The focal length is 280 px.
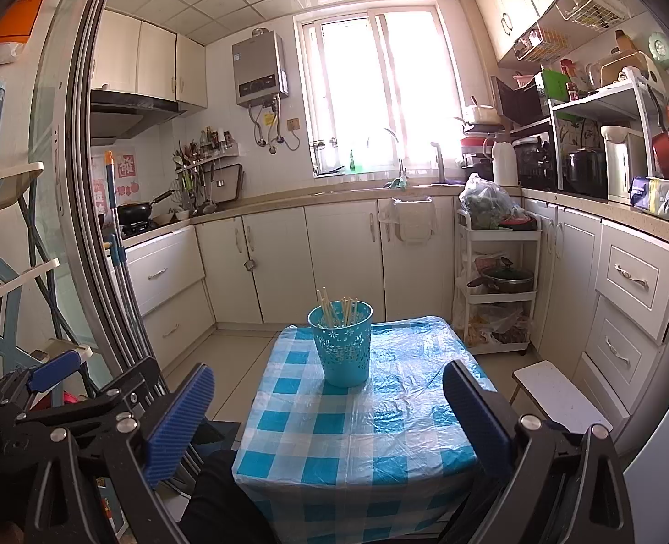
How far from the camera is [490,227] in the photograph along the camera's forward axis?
0.988m

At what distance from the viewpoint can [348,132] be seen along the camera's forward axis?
1769 mm

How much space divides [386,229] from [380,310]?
435 millimetres

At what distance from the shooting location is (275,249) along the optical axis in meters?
1.489

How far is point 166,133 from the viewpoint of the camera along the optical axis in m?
1.760

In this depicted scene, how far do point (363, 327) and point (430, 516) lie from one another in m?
0.414

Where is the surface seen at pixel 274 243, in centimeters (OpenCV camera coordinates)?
(-31.7, -15.5, 147.6)

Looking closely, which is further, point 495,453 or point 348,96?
point 348,96

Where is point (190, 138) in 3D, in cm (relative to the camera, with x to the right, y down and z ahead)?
(-113.6, -108.0, 185.5)

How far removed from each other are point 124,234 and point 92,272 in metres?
1.239

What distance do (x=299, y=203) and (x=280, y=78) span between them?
97.5 centimetres

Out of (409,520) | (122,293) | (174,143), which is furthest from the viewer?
(174,143)

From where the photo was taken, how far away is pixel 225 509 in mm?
299

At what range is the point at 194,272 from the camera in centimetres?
152.9

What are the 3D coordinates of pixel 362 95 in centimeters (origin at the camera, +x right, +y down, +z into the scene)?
(19.6, -122.5, 167.4)

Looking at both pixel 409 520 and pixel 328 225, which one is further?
pixel 328 225

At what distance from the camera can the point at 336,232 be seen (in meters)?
1.392

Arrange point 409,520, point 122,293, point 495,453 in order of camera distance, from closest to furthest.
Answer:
point 495,453 → point 409,520 → point 122,293

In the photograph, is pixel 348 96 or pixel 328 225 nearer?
pixel 328 225

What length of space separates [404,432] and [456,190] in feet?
3.686

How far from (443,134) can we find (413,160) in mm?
294

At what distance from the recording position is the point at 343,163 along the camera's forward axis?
1845 mm

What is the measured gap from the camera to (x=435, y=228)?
3.899ft
